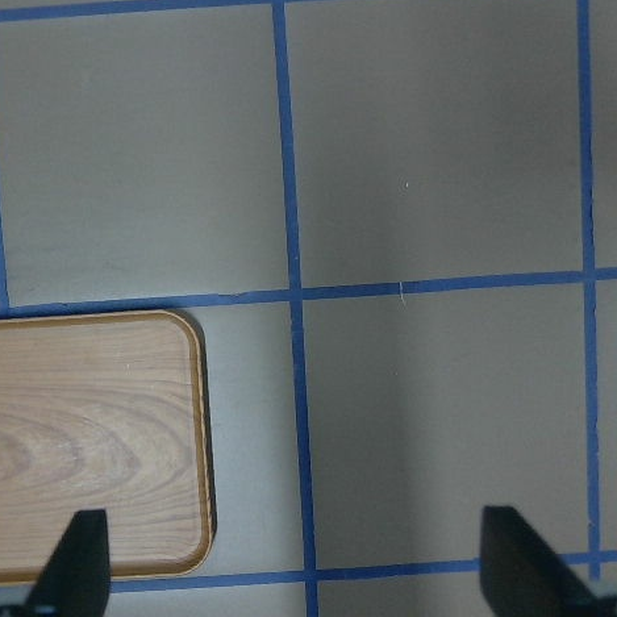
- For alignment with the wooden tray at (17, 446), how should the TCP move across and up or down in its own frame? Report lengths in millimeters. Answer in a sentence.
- It's 202mm to the left and 100mm down.
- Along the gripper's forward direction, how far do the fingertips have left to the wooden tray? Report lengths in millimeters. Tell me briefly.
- The wooden tray: 344mm.
